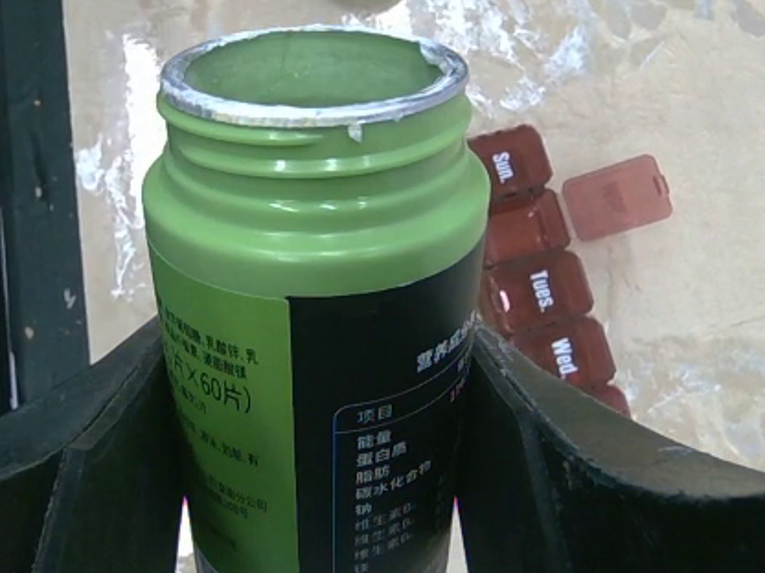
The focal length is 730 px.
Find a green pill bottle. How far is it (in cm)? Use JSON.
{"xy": [317, 190], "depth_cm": 8.5}
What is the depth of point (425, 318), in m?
0.094
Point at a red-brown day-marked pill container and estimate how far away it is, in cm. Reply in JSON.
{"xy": [528, 294], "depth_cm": 29.7}
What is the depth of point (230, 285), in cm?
8.9
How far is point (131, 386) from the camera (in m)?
0.101
